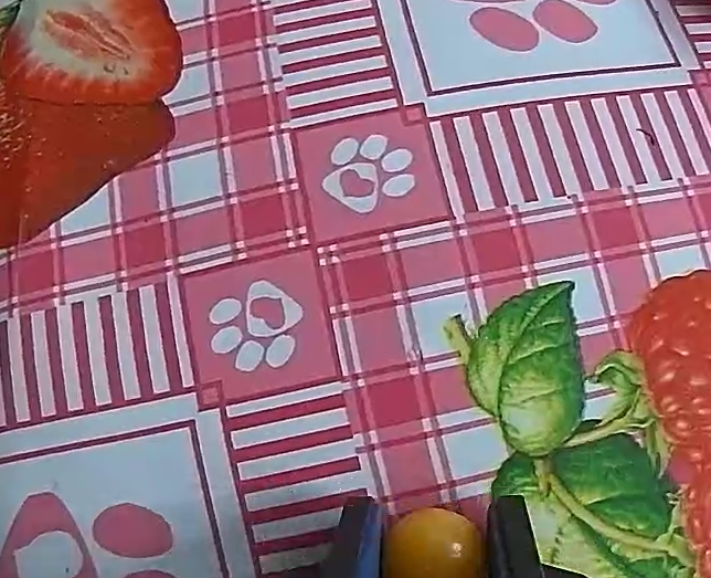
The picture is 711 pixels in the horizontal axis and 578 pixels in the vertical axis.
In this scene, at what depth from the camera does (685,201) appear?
0.457 feet

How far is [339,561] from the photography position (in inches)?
3.80

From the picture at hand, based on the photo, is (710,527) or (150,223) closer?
(710,527)

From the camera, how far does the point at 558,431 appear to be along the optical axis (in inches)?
5.01

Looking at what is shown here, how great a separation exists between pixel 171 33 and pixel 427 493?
124 millimetres

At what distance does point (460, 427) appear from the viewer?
12.9 cm

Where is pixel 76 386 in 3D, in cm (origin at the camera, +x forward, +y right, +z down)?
(13.5, -6.0, 1.9)

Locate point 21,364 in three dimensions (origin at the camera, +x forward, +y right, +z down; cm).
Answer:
(13.7, -7.4, 1.5)

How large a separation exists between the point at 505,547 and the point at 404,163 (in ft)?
0.270

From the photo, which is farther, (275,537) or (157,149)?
(157,149)

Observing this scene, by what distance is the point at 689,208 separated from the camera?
0.139 meters

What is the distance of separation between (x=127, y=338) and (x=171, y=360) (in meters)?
0.011

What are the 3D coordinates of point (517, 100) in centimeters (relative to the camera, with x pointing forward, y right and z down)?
(14.8, 3.6, -4.3)

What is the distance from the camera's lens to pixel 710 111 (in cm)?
14.5

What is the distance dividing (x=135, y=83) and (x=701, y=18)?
145mm

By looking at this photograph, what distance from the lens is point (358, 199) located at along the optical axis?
0.143 metres

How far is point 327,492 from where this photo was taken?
0.127m

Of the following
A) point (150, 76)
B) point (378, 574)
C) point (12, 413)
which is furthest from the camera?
point (150, 76)

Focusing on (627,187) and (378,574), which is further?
(627,187)

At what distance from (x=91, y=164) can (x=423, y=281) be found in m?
0.082

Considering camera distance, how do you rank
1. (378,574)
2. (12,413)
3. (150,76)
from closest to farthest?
(378,574), (12,413), (150,76)

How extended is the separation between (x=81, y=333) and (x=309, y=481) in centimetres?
5.8

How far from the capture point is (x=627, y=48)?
15.1 cm
